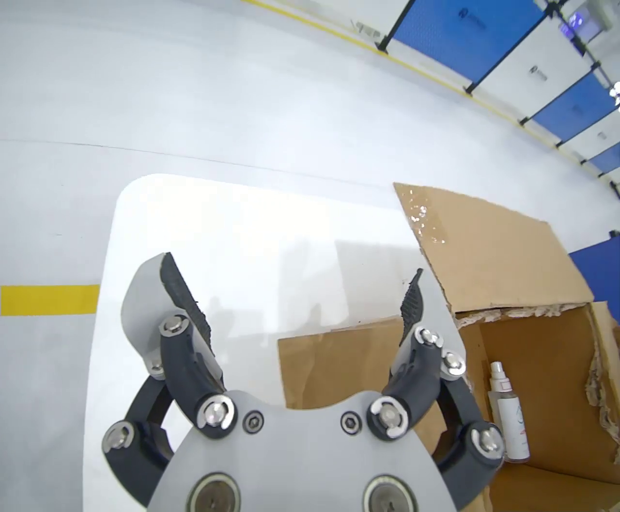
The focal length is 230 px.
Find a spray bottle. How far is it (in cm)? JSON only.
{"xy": [505, 411], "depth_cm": 31.5}
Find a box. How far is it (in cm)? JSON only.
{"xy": [494, 251], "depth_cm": 19.9}
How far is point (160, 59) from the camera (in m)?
1.185
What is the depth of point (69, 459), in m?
0.585
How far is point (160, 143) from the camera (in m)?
1.017
